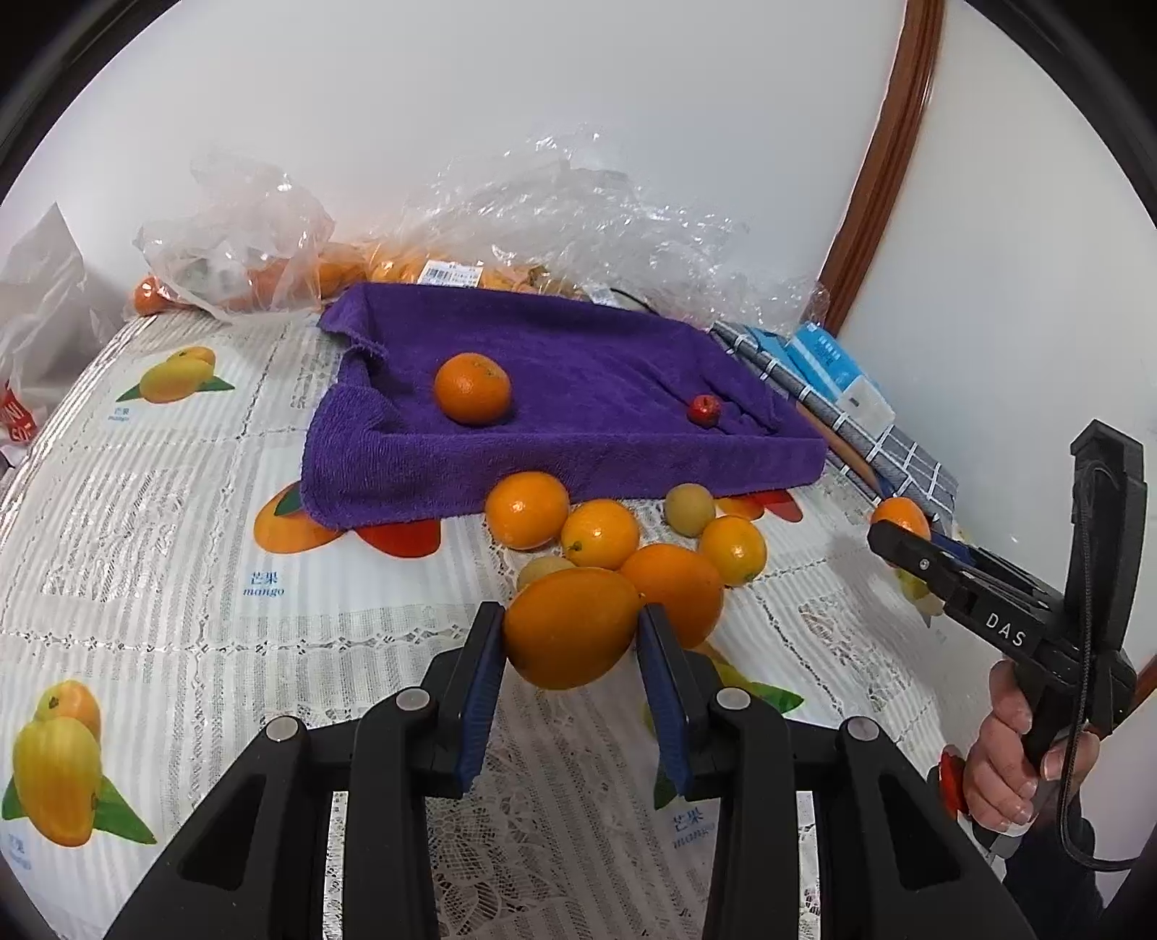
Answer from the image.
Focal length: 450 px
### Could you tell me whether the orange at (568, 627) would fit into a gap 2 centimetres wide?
No

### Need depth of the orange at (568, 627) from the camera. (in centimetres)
10.5 centimetres.

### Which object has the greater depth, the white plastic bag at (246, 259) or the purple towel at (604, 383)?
The purple towel, by depth.

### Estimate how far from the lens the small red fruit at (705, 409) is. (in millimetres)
Approximately 311 millimetres.

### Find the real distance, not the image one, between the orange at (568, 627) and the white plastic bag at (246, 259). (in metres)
0.296 metres

